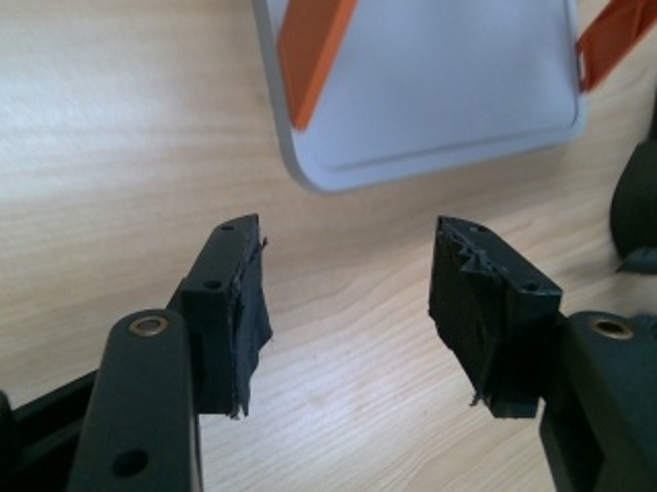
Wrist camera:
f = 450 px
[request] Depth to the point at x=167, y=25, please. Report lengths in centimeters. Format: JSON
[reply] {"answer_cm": 17.4}
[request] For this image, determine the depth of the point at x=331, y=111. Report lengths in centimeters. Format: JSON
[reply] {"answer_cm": 21.1}
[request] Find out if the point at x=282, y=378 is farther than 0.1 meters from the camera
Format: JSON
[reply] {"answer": true}
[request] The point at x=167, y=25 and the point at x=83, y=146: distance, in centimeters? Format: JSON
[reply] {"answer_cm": 6.0}
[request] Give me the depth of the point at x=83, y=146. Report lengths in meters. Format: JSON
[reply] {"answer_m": 0.159}
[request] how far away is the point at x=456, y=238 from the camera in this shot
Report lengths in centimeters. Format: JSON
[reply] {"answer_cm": 9.9}
